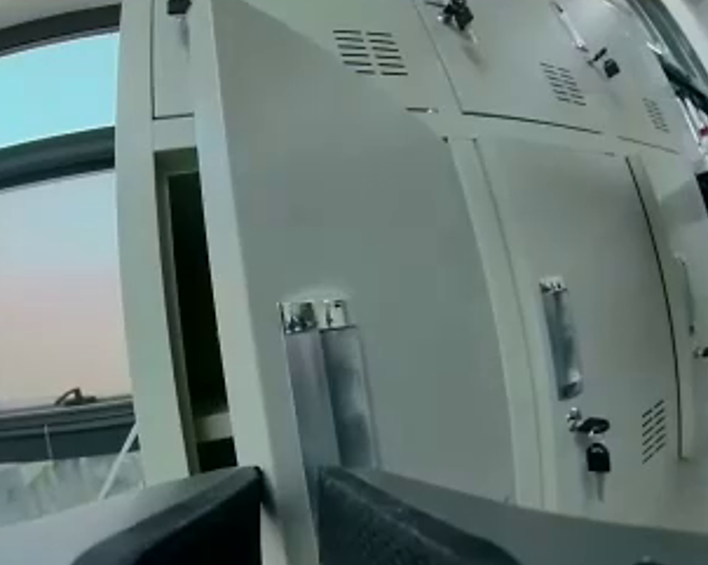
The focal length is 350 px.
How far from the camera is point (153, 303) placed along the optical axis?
0.22 metres

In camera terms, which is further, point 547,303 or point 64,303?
point 64,303

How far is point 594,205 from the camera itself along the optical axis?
0.39 metres

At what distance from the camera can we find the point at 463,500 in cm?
7.6

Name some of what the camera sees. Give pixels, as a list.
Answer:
- handle (331, 385)

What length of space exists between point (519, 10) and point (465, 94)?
0.27m

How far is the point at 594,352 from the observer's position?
1.127 feet

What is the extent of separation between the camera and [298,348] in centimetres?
11.5

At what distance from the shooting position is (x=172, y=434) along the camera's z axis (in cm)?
20.3

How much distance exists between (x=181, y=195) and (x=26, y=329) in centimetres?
112.8

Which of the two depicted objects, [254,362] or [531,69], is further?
[531,69]

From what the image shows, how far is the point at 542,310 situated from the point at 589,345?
0.255ft

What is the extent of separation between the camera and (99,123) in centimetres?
99.4

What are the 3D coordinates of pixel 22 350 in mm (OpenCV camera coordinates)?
(-1077, 219, 840)

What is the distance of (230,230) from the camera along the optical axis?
0.11 meters

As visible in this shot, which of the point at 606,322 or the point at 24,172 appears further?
the point at 24,172

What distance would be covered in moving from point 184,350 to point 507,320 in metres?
0.27

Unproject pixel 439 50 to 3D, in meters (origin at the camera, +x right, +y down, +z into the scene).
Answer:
(0.103, -0.259, 0.364)
